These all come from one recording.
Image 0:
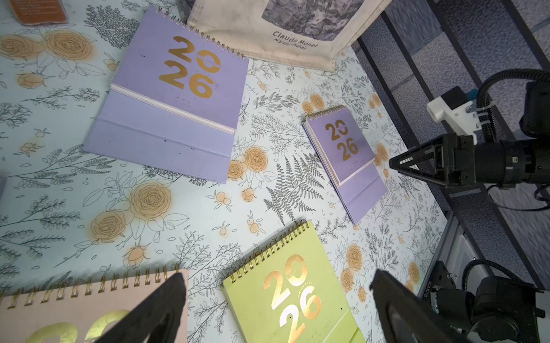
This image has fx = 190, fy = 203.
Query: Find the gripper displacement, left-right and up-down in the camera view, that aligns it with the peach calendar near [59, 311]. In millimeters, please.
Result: Left by 178 mm and down by 79 mm.
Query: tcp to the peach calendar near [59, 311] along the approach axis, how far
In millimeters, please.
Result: 29 mm.
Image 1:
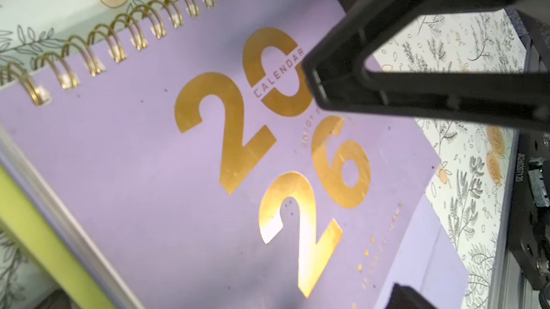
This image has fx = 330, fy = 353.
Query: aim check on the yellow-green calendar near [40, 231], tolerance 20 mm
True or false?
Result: False.
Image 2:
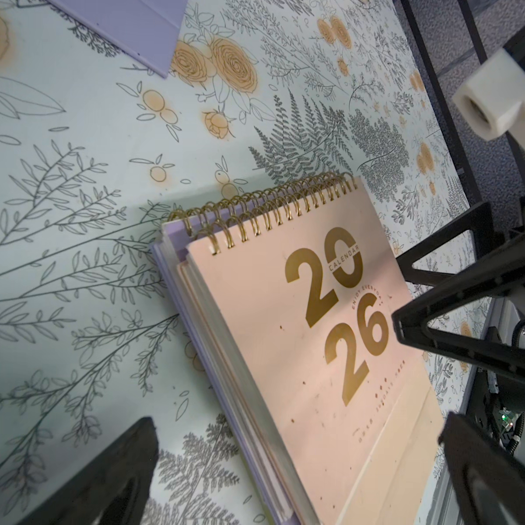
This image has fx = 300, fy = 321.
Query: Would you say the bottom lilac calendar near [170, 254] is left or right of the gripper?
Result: Left.
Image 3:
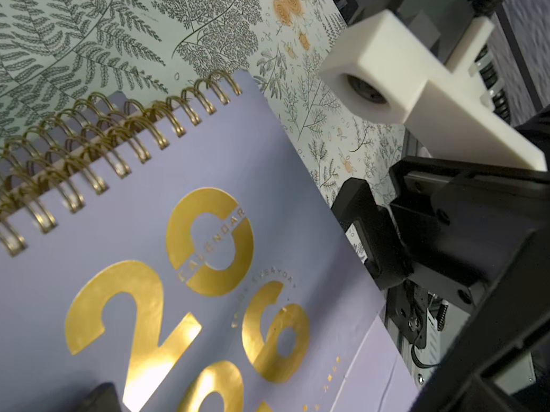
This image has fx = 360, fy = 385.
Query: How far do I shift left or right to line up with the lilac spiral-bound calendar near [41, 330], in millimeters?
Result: Left by 63 mm.
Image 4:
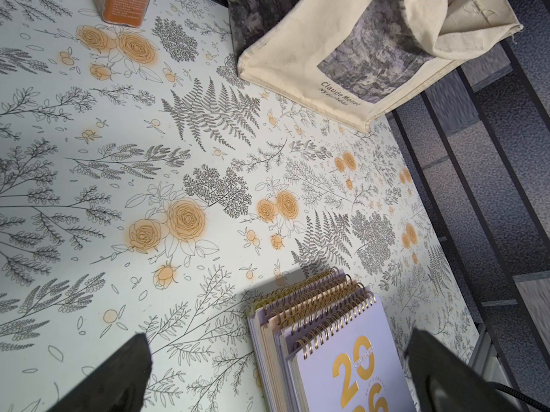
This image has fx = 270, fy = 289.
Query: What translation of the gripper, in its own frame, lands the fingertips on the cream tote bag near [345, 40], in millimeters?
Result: Right by 96 mm, up by 98 mm and forward by 365 mm.
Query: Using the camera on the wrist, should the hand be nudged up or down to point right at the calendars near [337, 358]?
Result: Down.
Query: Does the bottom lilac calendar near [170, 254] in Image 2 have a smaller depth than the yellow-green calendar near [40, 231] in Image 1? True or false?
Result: False.
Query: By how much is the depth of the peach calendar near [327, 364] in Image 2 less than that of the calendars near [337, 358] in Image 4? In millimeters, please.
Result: 94 mm.
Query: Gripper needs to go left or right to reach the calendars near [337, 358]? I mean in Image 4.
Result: Right.
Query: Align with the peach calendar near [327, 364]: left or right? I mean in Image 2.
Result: Right.
